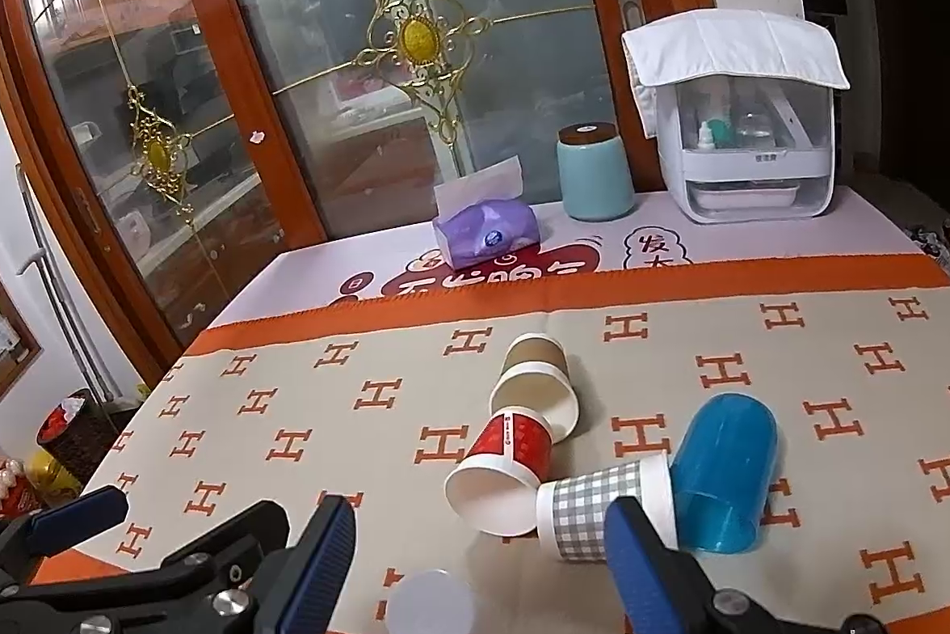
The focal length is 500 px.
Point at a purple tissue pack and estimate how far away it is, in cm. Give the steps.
Position in the image: (488, 228)
Opposite edges: (439, 246), (533, 213)
Size in the image = sqrt((533 - 439)^2 + (246 - 213)^2) = 100 px
Real size: about 14.0 cm
Depth = focal length * real size / size in the image = 500 * 14.0 / 100 = 70.0 cm
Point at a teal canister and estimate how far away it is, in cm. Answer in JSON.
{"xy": [596, 181], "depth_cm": 66.2}
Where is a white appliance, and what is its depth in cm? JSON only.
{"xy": [730, 86], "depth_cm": 50.7}
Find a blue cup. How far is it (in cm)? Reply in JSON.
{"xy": [721, 473], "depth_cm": 27.1}
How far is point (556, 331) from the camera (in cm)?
51.8
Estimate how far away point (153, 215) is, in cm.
105.0
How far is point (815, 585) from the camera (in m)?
0.246
